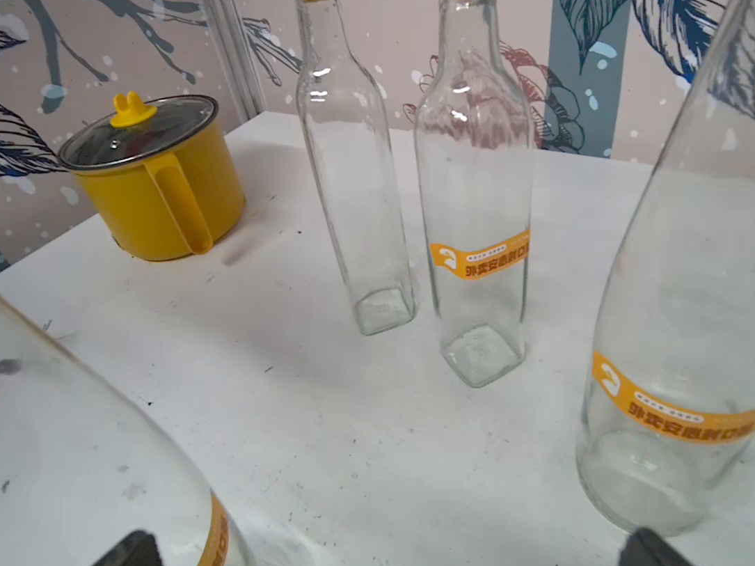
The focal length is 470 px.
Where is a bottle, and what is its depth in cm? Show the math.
Pixel: (474, 124)
Edges: (415, 146), (531, 133)
Apparent size = √((531 − 415)² + (146 − 133)²) = 117 px
Real size ≈ 6.3 cm
Depth = focal length × real size / apparent size = 470 × 6.3 / 117 = 25.3 cm
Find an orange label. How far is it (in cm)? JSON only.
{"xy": [707, 428], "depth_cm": 19.3}
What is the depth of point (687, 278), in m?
0.171
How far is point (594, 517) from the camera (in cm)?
27.8
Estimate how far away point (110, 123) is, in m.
0.521
